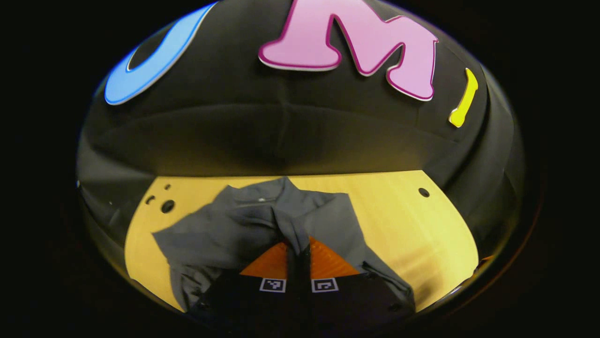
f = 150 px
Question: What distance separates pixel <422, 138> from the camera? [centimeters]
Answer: About 32.8 centimeters.

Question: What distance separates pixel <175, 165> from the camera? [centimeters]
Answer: About 32.3 centimeters.

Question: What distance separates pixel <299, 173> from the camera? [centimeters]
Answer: About 42.3 centimeters.

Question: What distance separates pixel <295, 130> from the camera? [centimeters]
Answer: About 27.6 centimeters.

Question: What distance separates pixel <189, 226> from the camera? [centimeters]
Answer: About 23.8 centimeters.

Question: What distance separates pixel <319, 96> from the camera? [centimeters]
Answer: About 21.4 centimeters.

